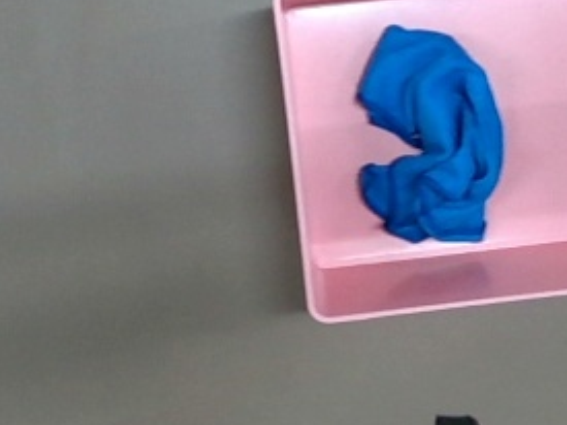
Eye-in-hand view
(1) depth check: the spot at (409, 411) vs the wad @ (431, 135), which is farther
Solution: The spot at (409, 411)
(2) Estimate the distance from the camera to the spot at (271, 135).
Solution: 0.644 m
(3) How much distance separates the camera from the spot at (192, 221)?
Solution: 0.658 m
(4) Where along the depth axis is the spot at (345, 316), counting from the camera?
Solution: 0.579 m
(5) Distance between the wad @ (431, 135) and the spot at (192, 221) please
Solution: 0.205 m
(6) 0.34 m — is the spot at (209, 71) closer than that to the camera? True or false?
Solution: False
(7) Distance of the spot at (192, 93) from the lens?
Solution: 0.635 m
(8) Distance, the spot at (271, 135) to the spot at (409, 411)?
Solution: 0.264 m
